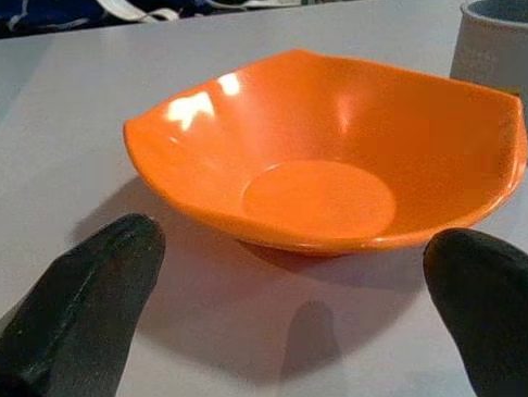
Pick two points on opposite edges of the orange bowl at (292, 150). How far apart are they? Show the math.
Physical span ≈ 18.2 cm
Edges: (124, 125), (518, 184)
Span in pixels = √((518 - 124)² + (184 - 125)²) = 398 px
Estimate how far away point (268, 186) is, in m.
0.267
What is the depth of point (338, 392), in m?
0.165
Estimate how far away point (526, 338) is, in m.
0.070
